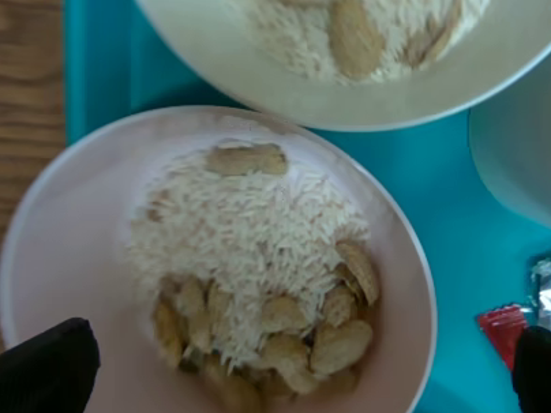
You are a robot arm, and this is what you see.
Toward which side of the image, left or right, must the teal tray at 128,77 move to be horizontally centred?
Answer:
right
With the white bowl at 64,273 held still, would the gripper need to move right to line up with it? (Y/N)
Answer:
N
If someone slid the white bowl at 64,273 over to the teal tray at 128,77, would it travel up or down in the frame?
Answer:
up
